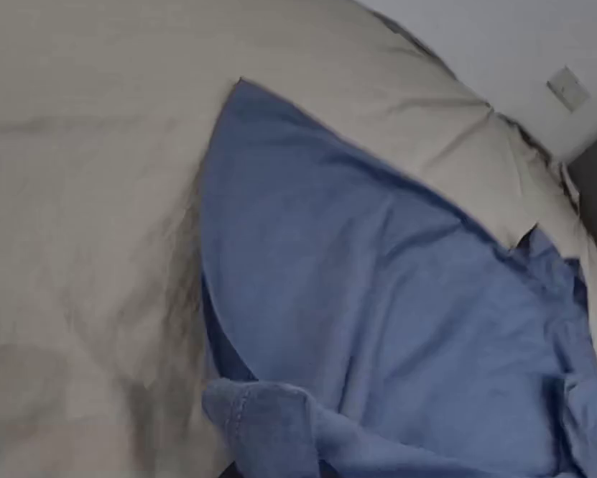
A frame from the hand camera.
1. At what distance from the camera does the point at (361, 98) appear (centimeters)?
roughly 59.0 centimetres
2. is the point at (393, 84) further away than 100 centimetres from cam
no
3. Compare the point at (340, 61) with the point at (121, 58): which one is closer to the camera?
the point at (121, 58)
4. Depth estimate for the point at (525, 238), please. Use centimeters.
roughly 59.1 centimetres
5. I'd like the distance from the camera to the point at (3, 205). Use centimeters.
roughly 20.8 centimetres
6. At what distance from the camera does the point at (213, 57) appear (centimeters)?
roughly 43.9 centimetres
